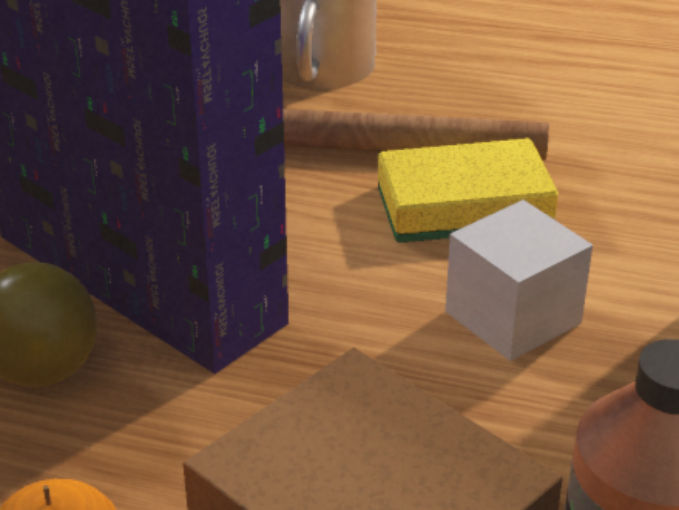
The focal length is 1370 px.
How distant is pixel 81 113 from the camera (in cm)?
71.8

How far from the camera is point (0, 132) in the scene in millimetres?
786

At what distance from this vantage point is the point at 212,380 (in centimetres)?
74.2

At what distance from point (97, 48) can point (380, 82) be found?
1.175 feet

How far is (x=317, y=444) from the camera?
0.648 m

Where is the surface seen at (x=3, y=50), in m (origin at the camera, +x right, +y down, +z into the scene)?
(-0.182, -0.111, 0.742)

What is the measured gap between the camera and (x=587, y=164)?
3.004 ft

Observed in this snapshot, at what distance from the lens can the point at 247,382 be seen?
741mm

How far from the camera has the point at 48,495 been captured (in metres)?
0.586

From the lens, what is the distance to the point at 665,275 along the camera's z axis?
818 millimetres

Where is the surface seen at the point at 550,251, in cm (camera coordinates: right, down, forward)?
(11.4, -0.2, 74.6)

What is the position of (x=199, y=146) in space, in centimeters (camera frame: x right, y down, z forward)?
(-6.7, -5.2, 65.9)

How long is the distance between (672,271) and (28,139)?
0.384 meters

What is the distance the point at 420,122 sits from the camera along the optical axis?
2.988ft
